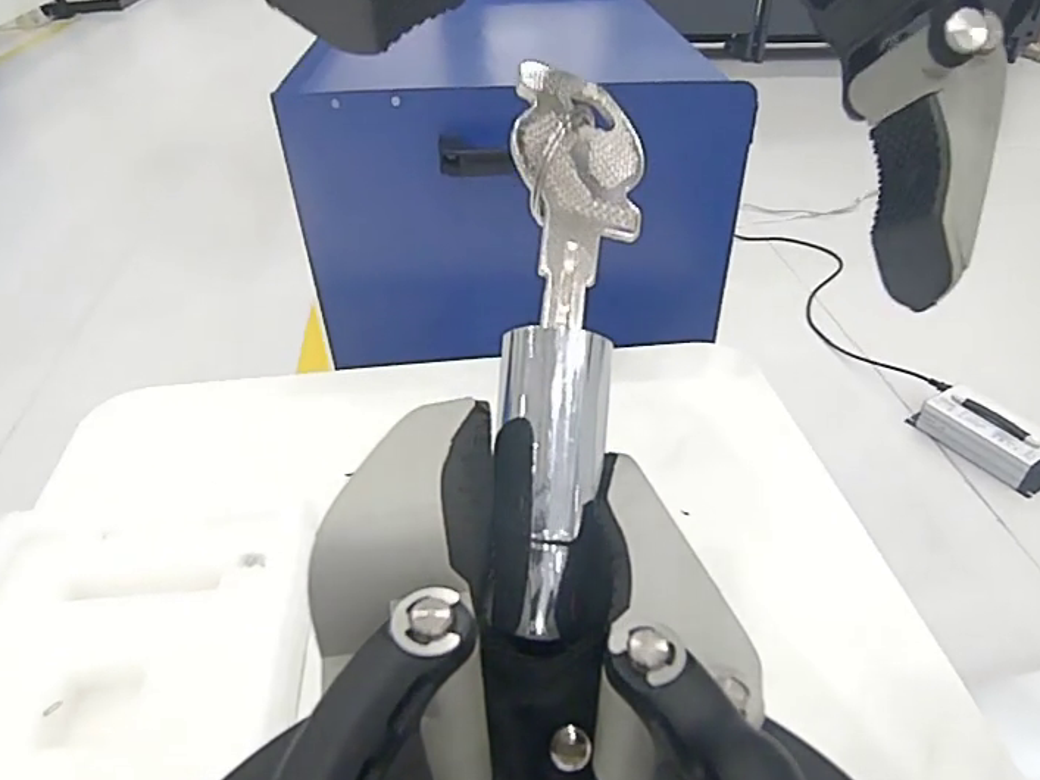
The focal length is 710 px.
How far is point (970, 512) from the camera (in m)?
1.355
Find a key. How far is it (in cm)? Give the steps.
Position in the image: (574, 143)
Edges: (530, 198), (639, 180)
Size in the image = sqrt((639 - 530)^2 + (198 - 180)^2) = 110 px
Physical size: about 2.1 cm
Depth = focal length * physical size / size in the image = 710 * 2.1 / 110 = 13.6 cm
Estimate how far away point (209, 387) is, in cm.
63.0
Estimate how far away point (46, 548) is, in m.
0.439
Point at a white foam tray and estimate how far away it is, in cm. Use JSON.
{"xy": [90, 671], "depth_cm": 37.8}
